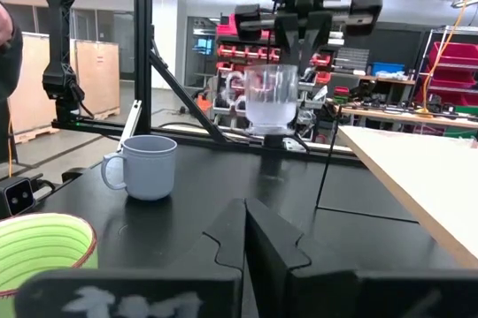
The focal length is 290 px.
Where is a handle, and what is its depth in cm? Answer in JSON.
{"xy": [113, 155], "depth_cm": 45.4}
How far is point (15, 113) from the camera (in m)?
2.955
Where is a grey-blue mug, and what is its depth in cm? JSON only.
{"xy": [147, 155], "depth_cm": 43.1}
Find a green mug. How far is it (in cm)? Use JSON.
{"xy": [29, 244], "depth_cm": 22.2}
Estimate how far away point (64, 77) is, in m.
0.787
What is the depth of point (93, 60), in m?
3.547
